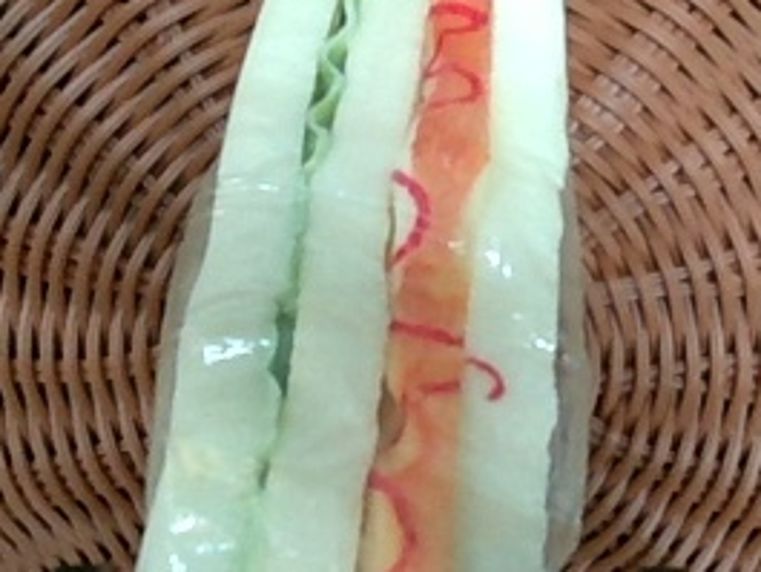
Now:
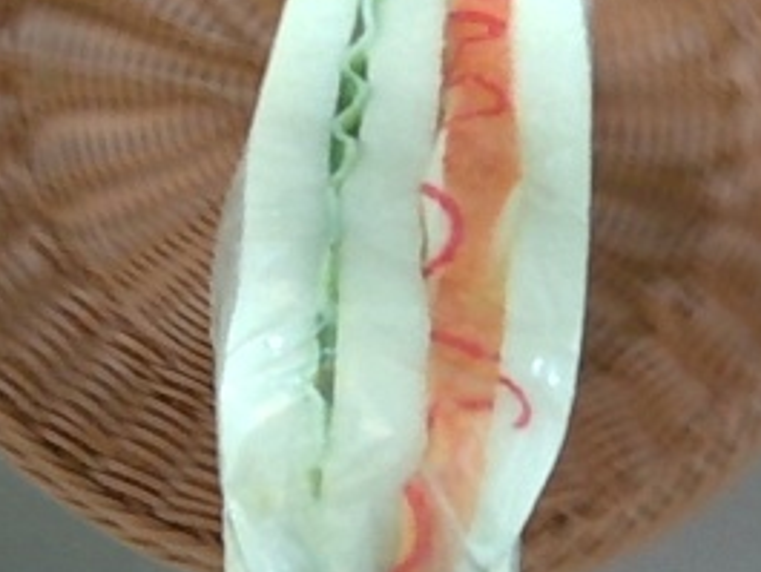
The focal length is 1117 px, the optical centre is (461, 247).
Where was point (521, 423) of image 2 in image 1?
moved
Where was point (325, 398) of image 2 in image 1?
moved
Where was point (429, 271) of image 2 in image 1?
moved
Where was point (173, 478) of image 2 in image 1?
out of view
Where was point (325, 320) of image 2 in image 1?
moved
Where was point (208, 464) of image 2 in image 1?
out of view
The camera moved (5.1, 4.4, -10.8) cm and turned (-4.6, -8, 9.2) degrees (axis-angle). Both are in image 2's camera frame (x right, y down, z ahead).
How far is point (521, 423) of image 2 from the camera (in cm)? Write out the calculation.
In image 1: it moved, so can't triangulate
Estimated depth ≈ 14.8 cm
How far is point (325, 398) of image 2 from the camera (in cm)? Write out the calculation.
In image 1: it moved, so can't triangulate
Estimated depth ≈ 14.4 cm
